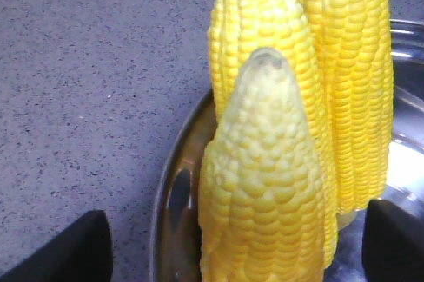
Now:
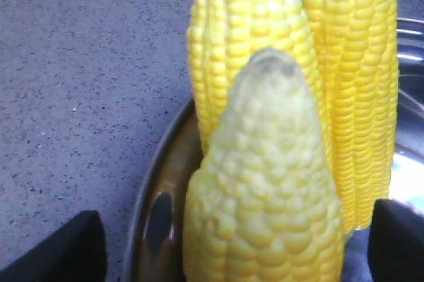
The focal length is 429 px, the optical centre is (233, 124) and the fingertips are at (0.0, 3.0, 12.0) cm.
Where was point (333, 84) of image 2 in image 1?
[332, 78]
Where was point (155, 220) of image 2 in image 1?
[176, 193]
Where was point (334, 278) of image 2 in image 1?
[315, 228]
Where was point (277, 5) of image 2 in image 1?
[281, 11]
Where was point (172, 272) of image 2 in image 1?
[190, 233]
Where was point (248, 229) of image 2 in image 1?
[246, 183]
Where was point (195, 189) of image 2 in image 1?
[208, 154]
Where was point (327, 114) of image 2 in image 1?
[326, 103]
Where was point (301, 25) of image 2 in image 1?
[301, 28]
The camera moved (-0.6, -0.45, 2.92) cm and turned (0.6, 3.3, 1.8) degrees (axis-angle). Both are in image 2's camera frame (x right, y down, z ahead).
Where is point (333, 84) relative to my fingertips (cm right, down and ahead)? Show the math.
Same point in image 1: (332, 78)
Lens distortion: small
With the camera's turn undone = (332, 78) rotated by (-0.6, -3.3, -1.8) degrees = (305, 80)
Parallax in x = 305 - 333 = -28 px
Pixels from centre = 305 - 233 = 72 px
Depth = (focal length * move right - pixels from centre * move ahead) / parallax = (429 * (-0.6) - 72 * 2.92) / (-28) = (-257.4 - 210.24) / (-28) = -467.64 / (-28) = 16.7 cm
Right of the camera = (x - centre x) * depth / focal length = (333 - 233) * 16.7 / 429 = 3.9 cm
Down from the camera = (y - centre y) * depth / focal length = (84 - 124) * 16.7 / 429 = -1.6 cm
From the fingertips = (right, down, depth) - fingertips = (3.9, -1.6, 16.7) - (0.0, 3.0, 12.0) = (3.9, -4.6, 4.7) cm
Is that point where the fingertips would close? no
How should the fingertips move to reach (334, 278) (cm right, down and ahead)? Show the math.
Same point in image 1: (315, 228)
Lens distortion: small
With the camera's turn undone = (315, 228) rotated by (-0.6, -3.3, -1.8) degrees = (293, 230)
Parallax in y = 230 - 278 = -48 px
Pixels from centre = 230 - 124 = 106 px
Depth = (focal length * move down - pixels from centre * move ahead) / parallax = (429 * (-0.45) - 106 * 2.92) / (-48) = (-193.05 - 309.52) / (-48) = -502.57 / (-48) = 10.5 cm
Right of the camera = (x - centre x) * depth / focal length = (334 - 233) * 10.5 / 429 = 2.5 cm
Down from the camera = (y - centre y) * depth / focal length = (278 - 124) * 10.5 / 429 = 3.8 cm
From the fingertips = (right, down, depth) - fingertips = (2.5, 3.8, 10.5) - (0.0, 3.0, 12.0) = (2.5, 0.8, -1.5) cm
Is that point where the fingertips would close? maybe
